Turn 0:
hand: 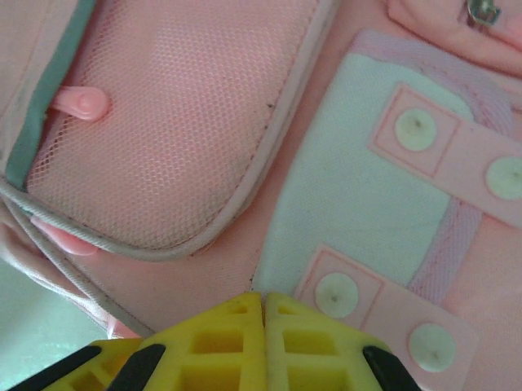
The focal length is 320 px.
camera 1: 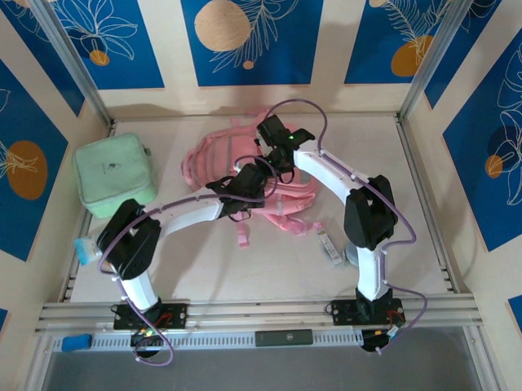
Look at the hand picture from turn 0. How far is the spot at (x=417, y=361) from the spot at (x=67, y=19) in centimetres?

15.2 cm

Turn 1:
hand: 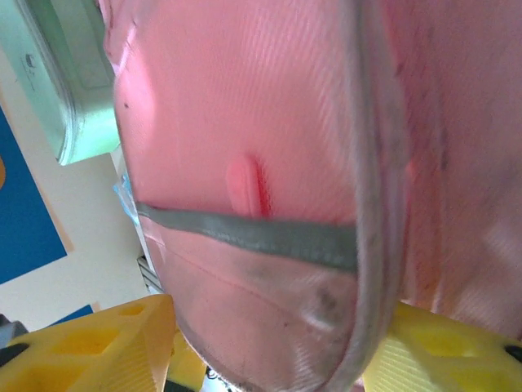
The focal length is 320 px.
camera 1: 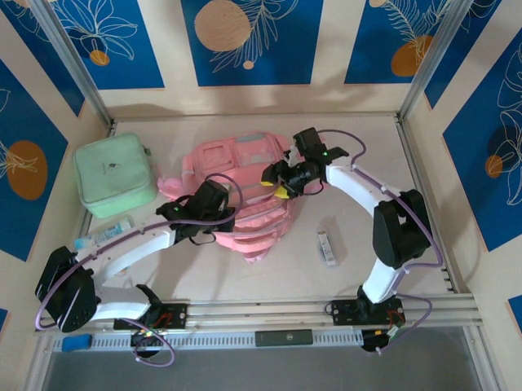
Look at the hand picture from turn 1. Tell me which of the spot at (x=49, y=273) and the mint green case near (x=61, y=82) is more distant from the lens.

the spot at (x=49, y=273)

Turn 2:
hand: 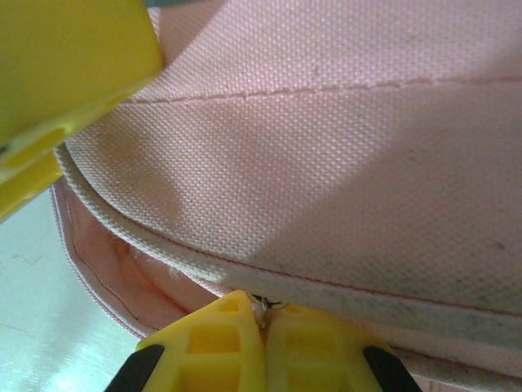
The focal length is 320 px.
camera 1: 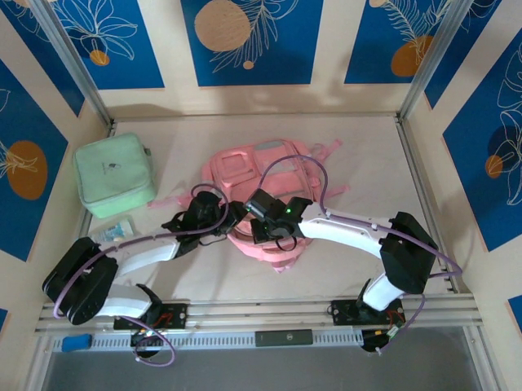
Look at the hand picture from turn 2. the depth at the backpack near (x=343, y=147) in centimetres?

7.6 cm

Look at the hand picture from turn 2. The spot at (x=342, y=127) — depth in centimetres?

7.6 cm

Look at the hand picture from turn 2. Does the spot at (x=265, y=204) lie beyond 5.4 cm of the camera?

yes

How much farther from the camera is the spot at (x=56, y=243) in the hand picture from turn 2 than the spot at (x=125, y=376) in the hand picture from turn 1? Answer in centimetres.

13.7 cm

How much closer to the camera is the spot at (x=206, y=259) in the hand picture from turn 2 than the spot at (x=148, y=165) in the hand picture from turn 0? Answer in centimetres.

2.1 cm

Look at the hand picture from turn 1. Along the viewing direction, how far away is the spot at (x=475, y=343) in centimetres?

6.5 cm

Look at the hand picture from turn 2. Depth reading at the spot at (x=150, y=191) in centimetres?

9.0 cm

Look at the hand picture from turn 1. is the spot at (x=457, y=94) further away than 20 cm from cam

no

